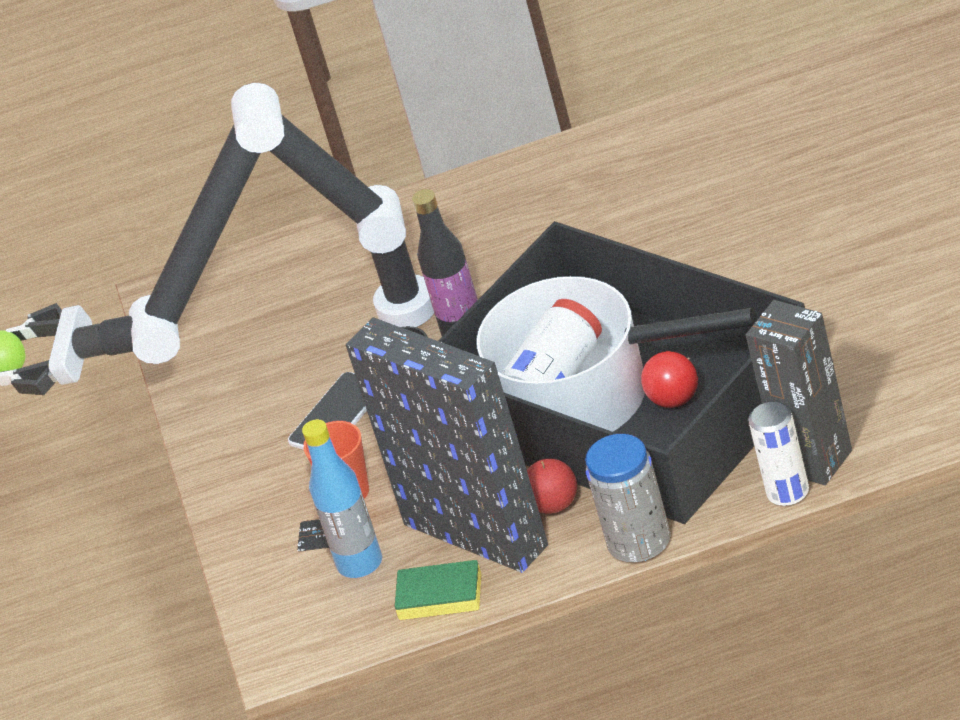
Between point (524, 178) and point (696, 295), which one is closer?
point (696, 295)

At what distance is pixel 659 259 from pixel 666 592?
1054 mm

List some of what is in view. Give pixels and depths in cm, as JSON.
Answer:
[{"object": "box", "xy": [802, 383], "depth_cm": 488.8}, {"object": "jar", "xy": [627, 498], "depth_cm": 489.6}]

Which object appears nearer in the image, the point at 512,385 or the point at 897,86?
the point at 512,385

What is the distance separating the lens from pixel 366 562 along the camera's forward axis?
5.052m

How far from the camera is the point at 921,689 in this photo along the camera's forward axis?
5.879 metres

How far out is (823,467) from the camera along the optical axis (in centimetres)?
498.4

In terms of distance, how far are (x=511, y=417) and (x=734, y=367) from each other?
0.310 meters

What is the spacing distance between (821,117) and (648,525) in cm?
84.6

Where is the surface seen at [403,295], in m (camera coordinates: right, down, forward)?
(-0.101, -0.086, 5.377)

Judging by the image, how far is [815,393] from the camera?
4.921 metres

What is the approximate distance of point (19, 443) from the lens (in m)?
6.735

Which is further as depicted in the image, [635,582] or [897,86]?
[897,86]

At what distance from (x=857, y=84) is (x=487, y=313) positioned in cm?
68.8

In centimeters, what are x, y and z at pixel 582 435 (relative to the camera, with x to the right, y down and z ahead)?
(12.7, 9.3, 501.8)

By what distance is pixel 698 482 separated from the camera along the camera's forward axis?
500.2 centimetres

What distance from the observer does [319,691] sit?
494.9 centimetres

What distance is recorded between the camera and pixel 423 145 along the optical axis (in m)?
6.461
